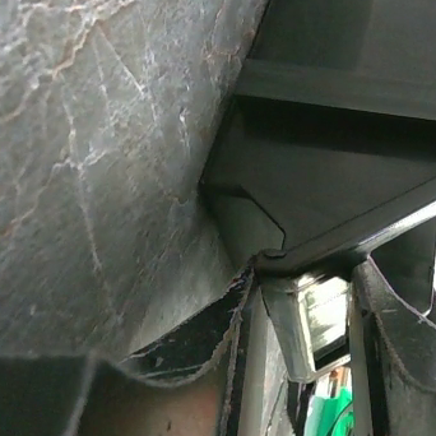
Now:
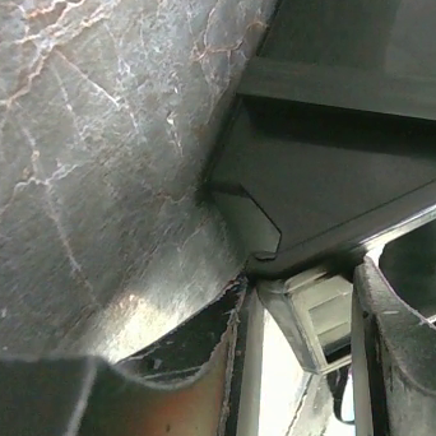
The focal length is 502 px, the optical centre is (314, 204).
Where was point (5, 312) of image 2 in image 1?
[34, 310]
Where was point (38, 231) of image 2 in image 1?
[69, 220]
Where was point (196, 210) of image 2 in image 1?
[196, 217]
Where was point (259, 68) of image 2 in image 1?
[256, 70]
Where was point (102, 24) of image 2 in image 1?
[135, 7]
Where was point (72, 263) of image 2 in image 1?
[94, 260]
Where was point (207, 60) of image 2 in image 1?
[213, 61]
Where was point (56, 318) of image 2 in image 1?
[77, 321]
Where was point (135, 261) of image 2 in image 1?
[146, 265]
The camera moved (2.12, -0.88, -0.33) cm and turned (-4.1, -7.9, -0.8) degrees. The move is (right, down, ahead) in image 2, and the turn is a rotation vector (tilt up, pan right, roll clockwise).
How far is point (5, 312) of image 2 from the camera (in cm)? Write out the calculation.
Same point in image 1: (34, 310)
Lens distortion: small
Without the rotation = (34, 310) rotated by (4.1, 7.9, 0.8) degrees = (120, 264)
Disparity in x = 120 - 5 = 115 px
Pixels from centre = 120 - 314 = -194 px
Depth = (focal length * move right - pixels from centre * move ahead) / disparity = (502 * 2.12 - (-194) * (-0.33)) / 115 = (1064.24 - 64.02) / 115 = 1000.22 / 115 = 8.7 cm
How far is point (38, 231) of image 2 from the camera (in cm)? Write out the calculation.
Same point in image 1: (69, 220)
Lens distortion: small
Without the rotation = (69, 220) rotated by (4.1, 7.9, 0.8) degrees = (150, 181)
Disparity in x = 150 - 38 = 112 px
Pixels from centre = 150 - 314 = -164 px
Depth = (focal length * move right - pixels from centre * move ahead) / disparity = (502 * 2.12 - (-164) * (-0.33)) / 112 = (1064.24 - 54.12) / 112 = 1010.12 / 112 = 9.0 cm
